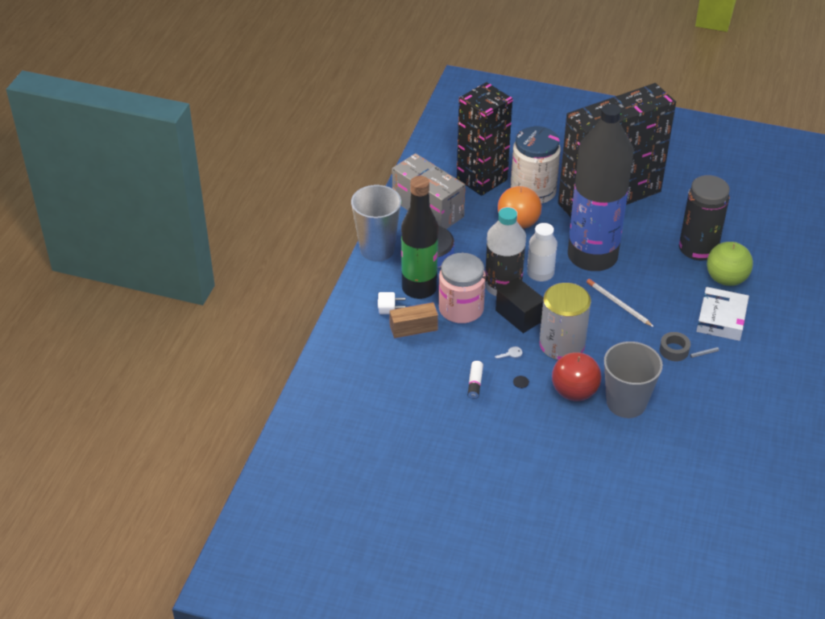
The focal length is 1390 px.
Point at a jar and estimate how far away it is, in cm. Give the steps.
Position in the image: (462, 288)
Endpoints: (462, 253), (462, 322)
Apparent span = 322 - 253 = 69 px
Actual span ~ 11.4 cm
Distance from the camera = focal length * actual span / apparent span = 1390 * 11.4 / 69 = 229.7 cm
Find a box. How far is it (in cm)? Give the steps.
Position in the image: (483, 138)
Endpoints: (479, 194), (486, 82)
Apparent span = sqrt((486 - 479)**2 + (194 - 82)**2) = 112 px
Actual span ~ 20.4 cm
Distance from the camera = focal length * actual span / apparent span = 1390 * 20.4 / 112 = 253.2 cm
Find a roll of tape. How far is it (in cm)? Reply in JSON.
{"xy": [677, 340], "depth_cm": 225.3}
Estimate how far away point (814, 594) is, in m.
1.924
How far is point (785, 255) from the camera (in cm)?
240.7
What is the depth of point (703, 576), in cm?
194.4
